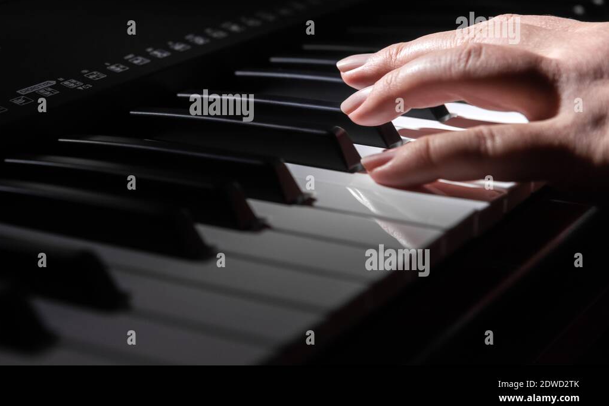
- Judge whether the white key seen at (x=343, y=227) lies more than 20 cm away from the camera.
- yep
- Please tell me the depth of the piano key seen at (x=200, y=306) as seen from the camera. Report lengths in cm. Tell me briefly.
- It's roughly 37.7 cm from the lens.
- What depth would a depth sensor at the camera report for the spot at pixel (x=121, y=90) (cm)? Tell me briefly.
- 49.3 cm or so.
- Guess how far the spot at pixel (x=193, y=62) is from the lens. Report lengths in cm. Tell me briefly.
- Depth: 52.8 cm.
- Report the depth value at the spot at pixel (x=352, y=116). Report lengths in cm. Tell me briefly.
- Around 49.1 cm.
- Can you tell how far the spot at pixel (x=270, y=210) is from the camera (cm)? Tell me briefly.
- Its depth is about 43.1 cm.
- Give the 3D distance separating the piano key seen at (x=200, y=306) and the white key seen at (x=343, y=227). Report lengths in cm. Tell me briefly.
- Best guess: 6.5 cm.
